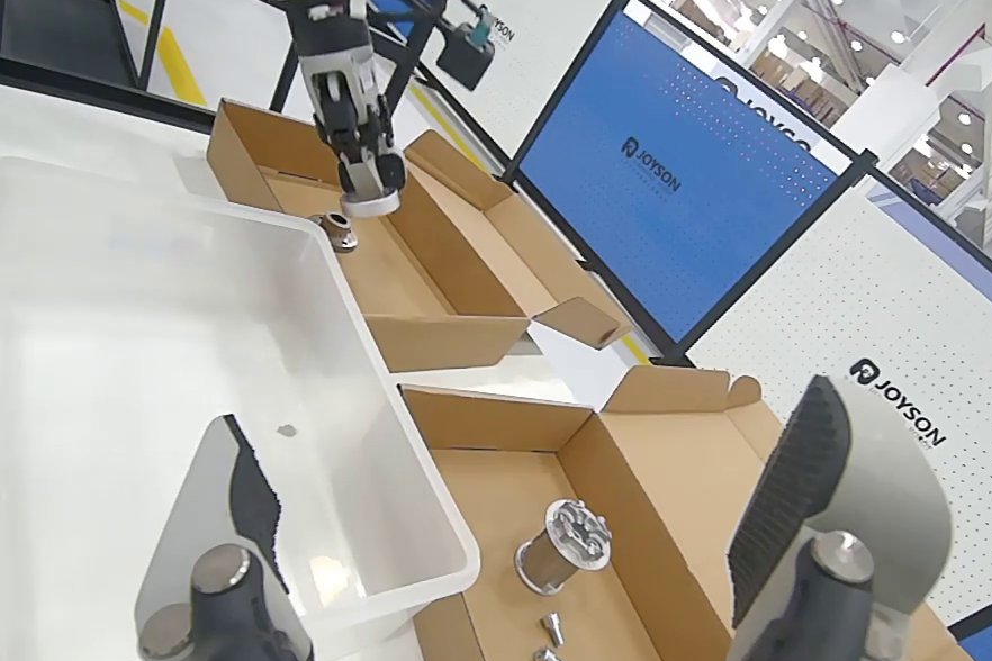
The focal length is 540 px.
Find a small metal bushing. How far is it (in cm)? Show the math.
Location: (575, 542)
Opposite edges: (536, 592), (593, 514)
Apparent size = sqrt((593 - 536)^2 + (592 - 514)^2) = 97 px
True size ≈ 6.7 cm
Depth = focal length * true size / apparent size = 540 * 6.7 / 97 = 37.3 cm
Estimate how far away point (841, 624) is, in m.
0.067
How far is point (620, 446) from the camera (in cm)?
46.5
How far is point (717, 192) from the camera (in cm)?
256.4
